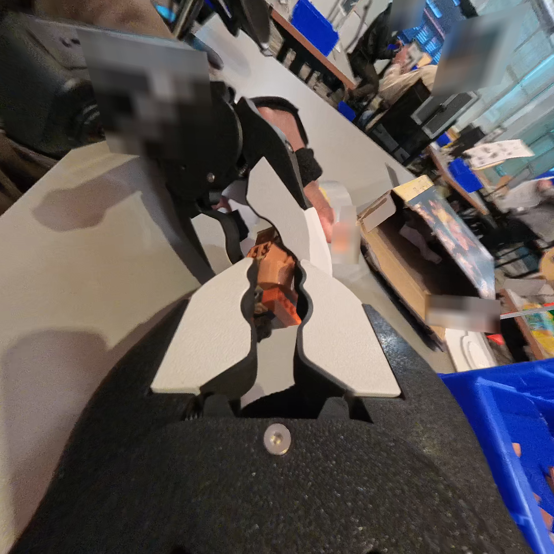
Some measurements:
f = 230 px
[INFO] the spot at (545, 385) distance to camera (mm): 150
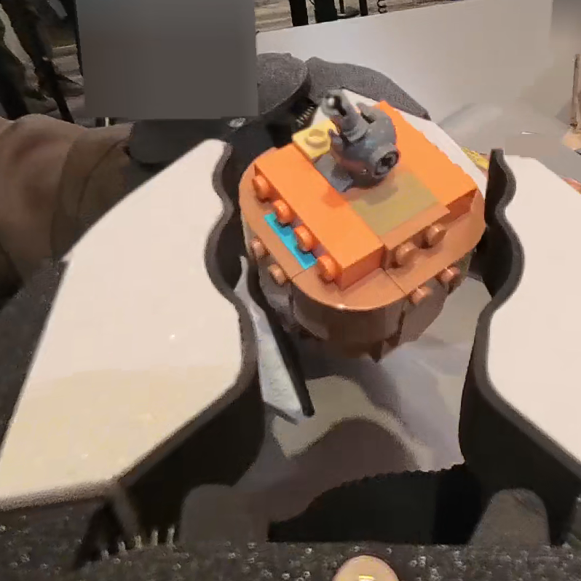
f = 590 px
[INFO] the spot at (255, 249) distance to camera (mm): 123
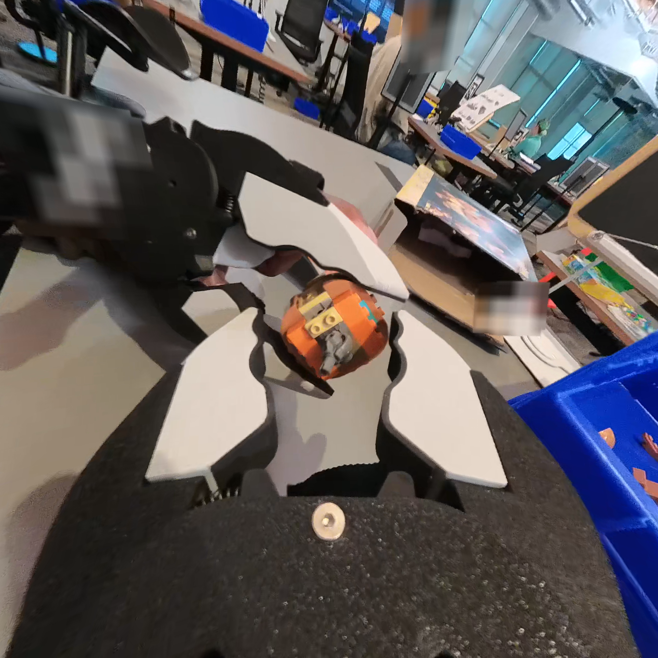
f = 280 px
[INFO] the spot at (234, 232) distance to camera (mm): 152
